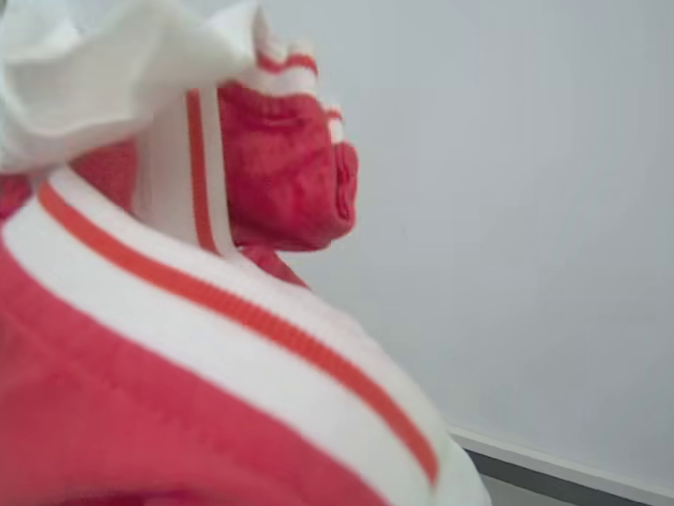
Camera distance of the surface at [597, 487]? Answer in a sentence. The camera is separated from the surface at [597, 487] by 64.5 cm.
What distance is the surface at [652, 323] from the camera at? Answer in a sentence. The distance from the camera to the surface at [652, 323] is 56.5 cm.
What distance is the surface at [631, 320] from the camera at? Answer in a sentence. The distance from the camera to the surface at [631, 320] is 57.2 cm.
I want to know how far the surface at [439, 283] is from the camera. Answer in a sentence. The distance from the camera to the surface at [439, 283] comes out to 65.0 cm.
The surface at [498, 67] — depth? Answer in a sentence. The scene depth at the surface at [498, 67] is 53.4 cm.
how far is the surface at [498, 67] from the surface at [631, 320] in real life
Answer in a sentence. Taking depth into account, the surface at [631, 320] and the surface at [498, 67] are 32.0 cm apart.
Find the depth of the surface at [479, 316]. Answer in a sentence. The scene depth at the surface at [479, 316] is 64.4 cm.
